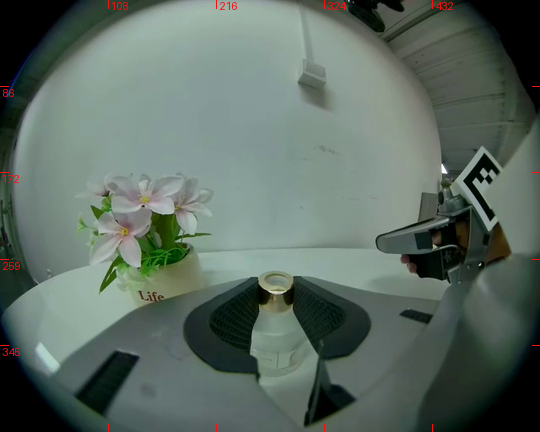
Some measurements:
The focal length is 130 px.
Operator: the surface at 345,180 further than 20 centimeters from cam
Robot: Yes
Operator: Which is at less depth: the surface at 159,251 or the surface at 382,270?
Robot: The surface at 159,251
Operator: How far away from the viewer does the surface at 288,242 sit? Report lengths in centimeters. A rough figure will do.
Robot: Around 37 centimeters
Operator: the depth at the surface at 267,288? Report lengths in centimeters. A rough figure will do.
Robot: Around 9 centimeters
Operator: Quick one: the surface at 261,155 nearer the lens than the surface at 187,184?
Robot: No
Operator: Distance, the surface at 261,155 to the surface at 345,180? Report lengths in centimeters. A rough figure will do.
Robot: Around 28 centimeters
